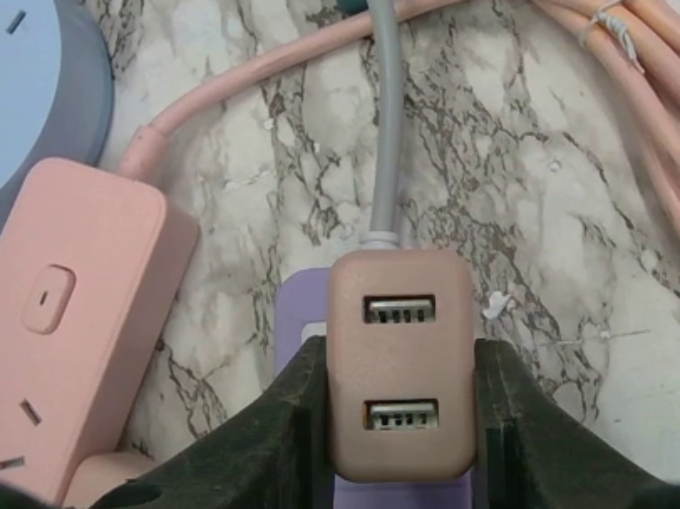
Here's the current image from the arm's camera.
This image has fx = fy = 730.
The plug at pixel (x=397, y=290) less wide than 1 cm? no
How big is the plug at pixel (x=397, y=290) along its longest side? Use centimetres. Number only. 3.9
Next: the plug at pixel (x=397, y=290) or the purple power strip, which is closer to the camera? plug
